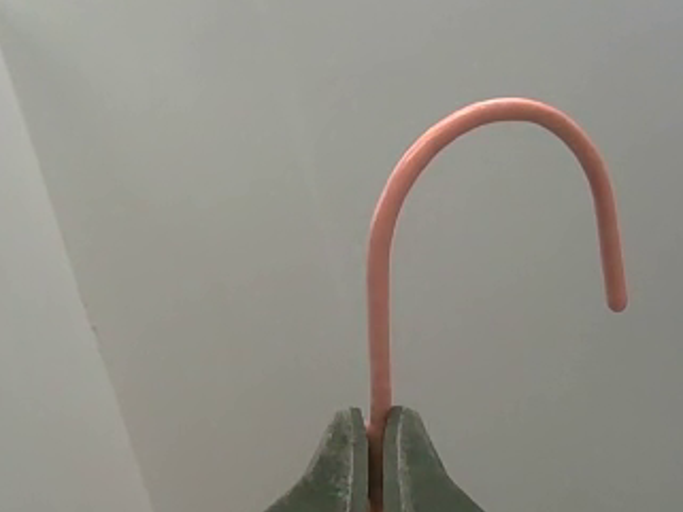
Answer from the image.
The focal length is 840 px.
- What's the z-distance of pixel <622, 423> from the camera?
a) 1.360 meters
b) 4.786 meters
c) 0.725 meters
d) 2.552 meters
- c
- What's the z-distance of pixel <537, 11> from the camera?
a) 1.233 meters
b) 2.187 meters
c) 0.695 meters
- c
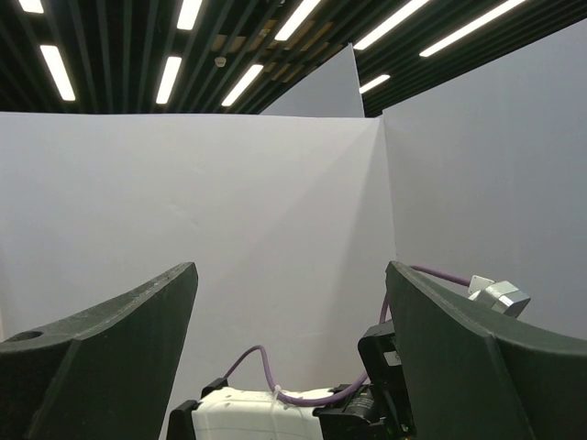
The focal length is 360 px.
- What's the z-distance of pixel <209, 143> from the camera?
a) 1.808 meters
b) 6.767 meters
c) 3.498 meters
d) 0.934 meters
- d
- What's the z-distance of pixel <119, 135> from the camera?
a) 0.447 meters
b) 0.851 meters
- b
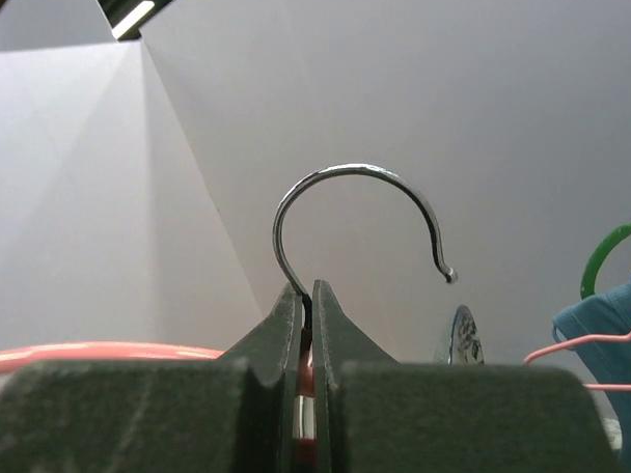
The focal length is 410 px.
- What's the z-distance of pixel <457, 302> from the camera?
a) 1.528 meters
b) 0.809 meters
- b
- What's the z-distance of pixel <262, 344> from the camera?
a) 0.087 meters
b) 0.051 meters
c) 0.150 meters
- a
